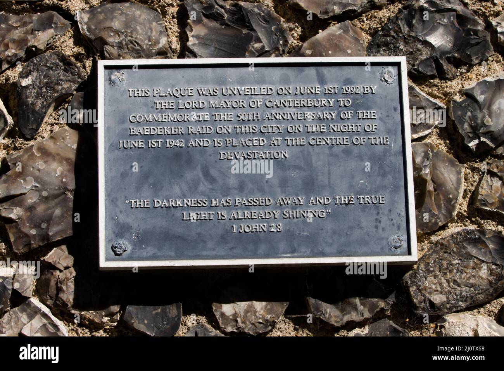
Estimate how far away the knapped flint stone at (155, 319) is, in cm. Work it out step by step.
Endpoints: (121, 319), (182, 316)
Physical span ≈ 37.1 cm
Span in the image = √((182 - 121)² + (319 - 316)²) = 61 px
Focal length ≈ 510 px
Distance = focal length × physical span / span in the image = 510 × 37.1 / 61 = 310.2 cm
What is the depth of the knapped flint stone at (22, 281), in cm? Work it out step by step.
Endpoints: (28, 261), (24, 296)
Physical span ≈ 22.3 cm
Span in the image = √((28 - 24)² + (296 - 261)²) = 35 px
Distance = focal length × physical span / span in the image = 510 × 22.3 / 35 = 324.9 cm
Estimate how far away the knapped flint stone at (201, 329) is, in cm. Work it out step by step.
Endpoints: (183, 335), (224, 335)
Physical span ≈ 25.4 cm
Span in the image = 224 - 183 = 41 px
Distance = focal length × physical span / span in the image = 510 × 25.4 / 41 = 316.0 cm
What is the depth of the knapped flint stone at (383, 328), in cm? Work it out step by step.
Endpoints: (364, 334), (408, 334)
Physical span ≈ 27.7 cm
Span in the image = 408 - 364 = 44 px
Distance = focal length × physical span / span in the image = 510 × 27.7 / 44 = 321.1 cm
